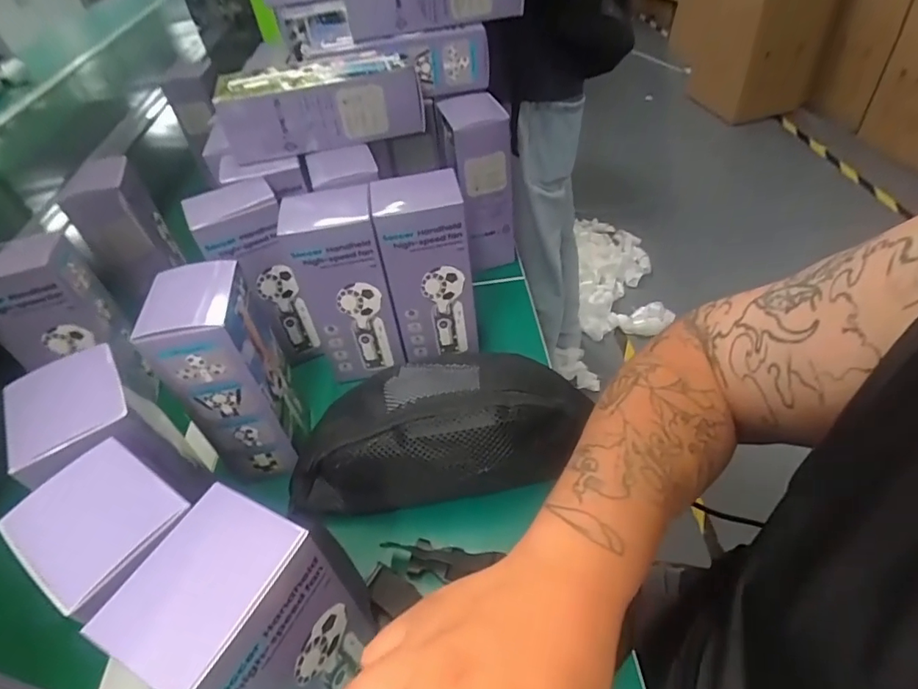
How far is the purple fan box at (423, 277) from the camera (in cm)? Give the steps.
Endpoints: (410, 175), (438, 355)
Physical span ≈ 18.3 cm
Span in pixels = sqrt((438 - 410)^2 + (355 - 175)^2) = 182 px
Focal length ≈ 520 px
Depth = focal length * physical span / span in pixels = 520 * 18.3 / 182 = 52.3 cm
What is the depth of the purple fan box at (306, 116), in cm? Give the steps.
Endpoints: (218, 123), (421, 88)
Physical span ≈ 21.4 cm
Span in pixels = sqrt((421 - 218)^2 + (123 - 88)^2) = 206 px
Depth = focal length * physical span / span in pixels = 520 * 21.4 / 206 = 54.0 cm
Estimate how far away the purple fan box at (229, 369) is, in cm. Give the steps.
Endpoints: (166, 270), (278, 475)
Physical span ≈ 20.0 cm
Span in pixels = sqrt((278 - 166)^2 + (475 - 270)^2) = 234 px
Depth = focal length * physical span / span in pixels = 520 * 20.0 / 234 = 44.4 cm
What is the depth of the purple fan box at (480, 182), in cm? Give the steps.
Endpoints: (468, 93), (491, 268)
Physical span ≈ 21.5 cm
Span in pixels = sqrt((491 - 468)^2 + (268 - 93)^2) = 177 px
Depth = focal length * physical span / span in pixels = 520 * 21.5 / 177 = 63.2 cm
